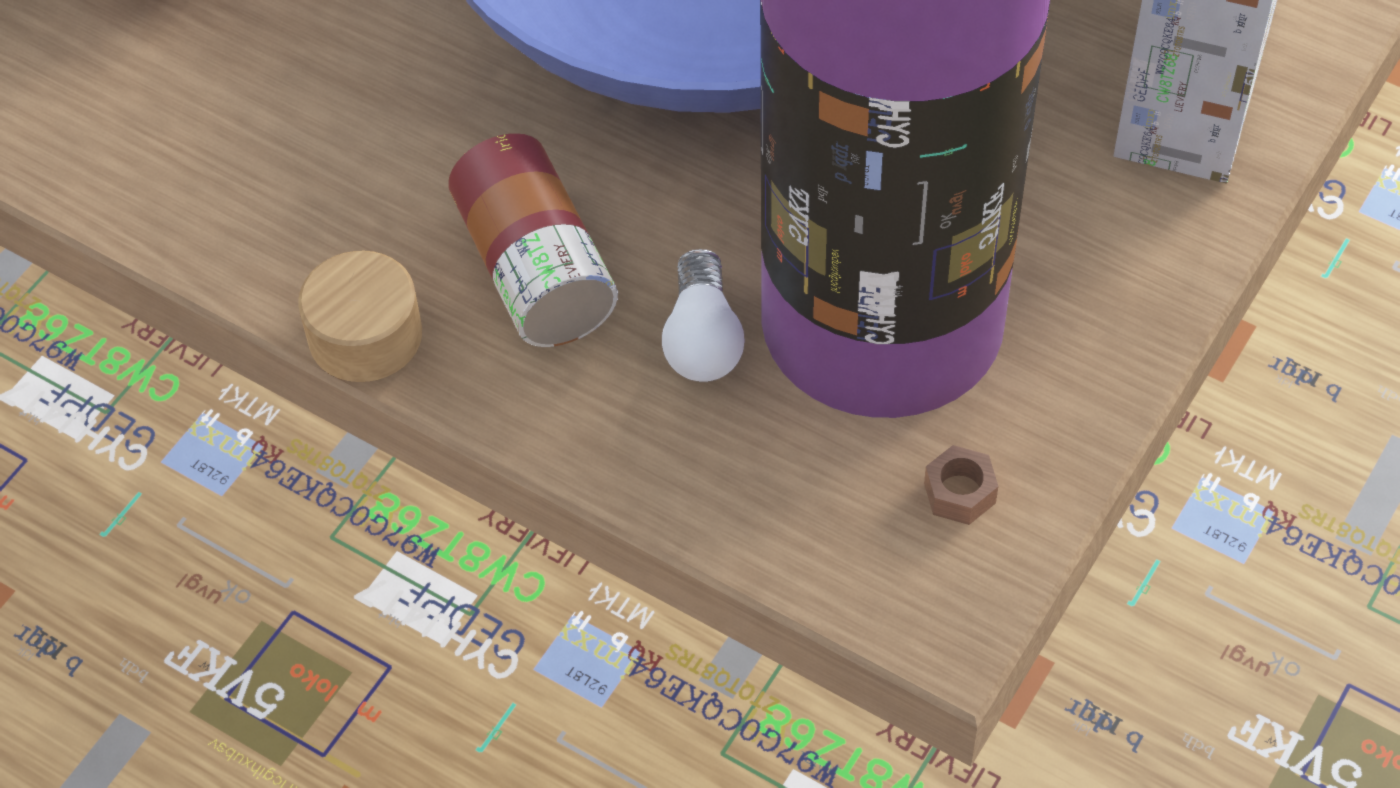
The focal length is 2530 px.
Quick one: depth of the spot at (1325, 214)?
About 1591 millimetres from the camera.
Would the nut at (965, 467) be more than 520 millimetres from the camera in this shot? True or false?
True
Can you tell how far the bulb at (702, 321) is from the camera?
Somewhere near 760 millimetres.
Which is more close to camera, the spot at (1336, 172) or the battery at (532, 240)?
That would be the battery at (532, 240).
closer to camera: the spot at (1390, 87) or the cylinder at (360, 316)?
The cylinder at (360, 316) is closer.
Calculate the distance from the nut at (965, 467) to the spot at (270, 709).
Roughly 755 millimetres in a straight line.
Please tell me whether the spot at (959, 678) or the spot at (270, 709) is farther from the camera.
the spot at (270, 709)
